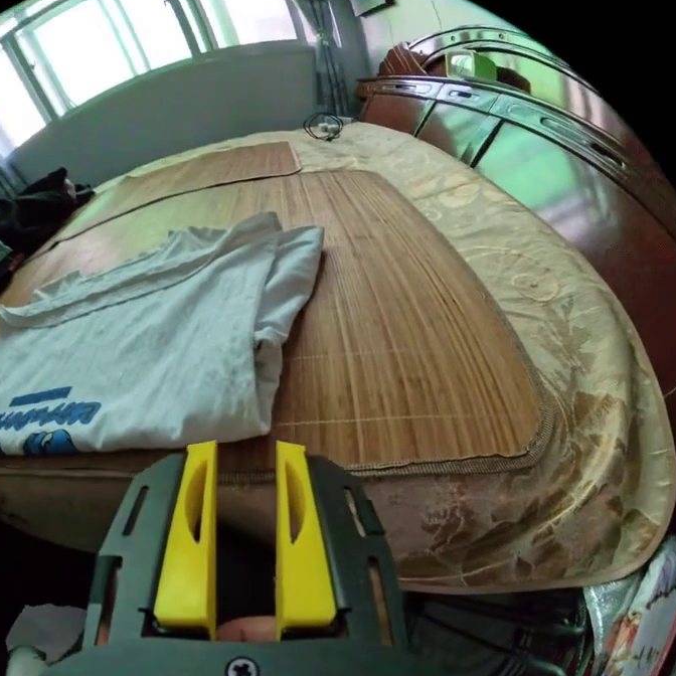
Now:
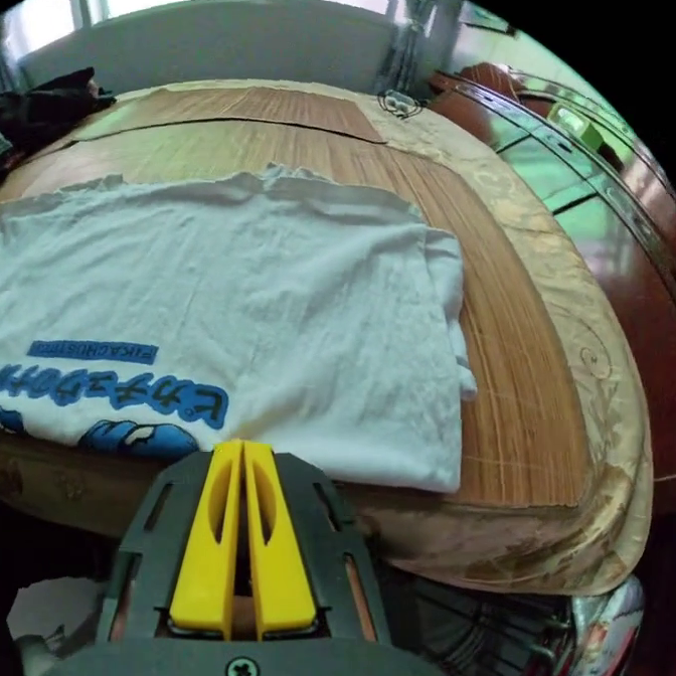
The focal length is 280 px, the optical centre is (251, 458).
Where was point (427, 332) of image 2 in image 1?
[243, 323]
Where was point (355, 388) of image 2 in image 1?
[180, 389]
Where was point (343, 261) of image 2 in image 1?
[198, 294]
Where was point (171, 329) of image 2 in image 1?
[77, 381]
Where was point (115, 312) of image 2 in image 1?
[53, 376]
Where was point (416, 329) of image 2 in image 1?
[236, 324]
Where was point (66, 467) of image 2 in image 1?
[21, 479]
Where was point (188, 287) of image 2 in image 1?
[93, 350]
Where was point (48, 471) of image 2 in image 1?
[14, 484]
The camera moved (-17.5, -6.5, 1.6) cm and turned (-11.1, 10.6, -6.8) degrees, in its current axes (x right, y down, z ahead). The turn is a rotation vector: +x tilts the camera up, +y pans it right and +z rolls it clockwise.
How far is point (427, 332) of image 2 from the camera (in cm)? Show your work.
In image 1: (243, 323)
Lens distortion: too large to triangulate
Depth by eye ≈ 19.1 cm
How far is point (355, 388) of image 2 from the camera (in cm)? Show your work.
In image 1: (180, 389)
Lens distortion: small
With the camera's turn undone = (180, 389) rotated by (11.1, -10.6, 6.8) degrees = (127, 308)
Shift in x = 127 − 355 = -228 px
Pixels from centre = 127 − 251 = -124 px
Depth = (focal length × move right − pixels from centre × move ahead) / shift = (280 × (-17.5) − (-124) × 1.6) / (-228) = (-4900 − (-198.4)) / (-228) = -4701.6 / (-228) = 20.6 cm
